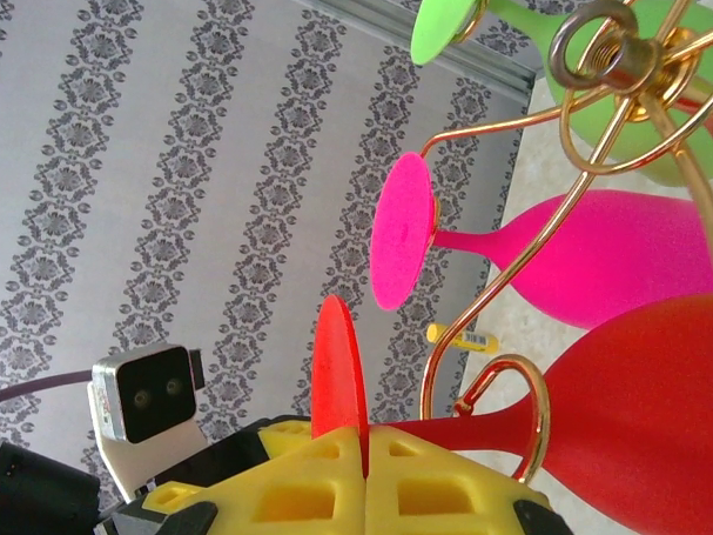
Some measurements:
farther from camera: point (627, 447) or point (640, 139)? That's point (640, 139).
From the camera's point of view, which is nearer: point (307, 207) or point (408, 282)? Point (408, 282) is closer to the camera.
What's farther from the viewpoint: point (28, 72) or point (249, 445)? The more distant is point (28, 72).
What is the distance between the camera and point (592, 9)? About 11.3 cm.
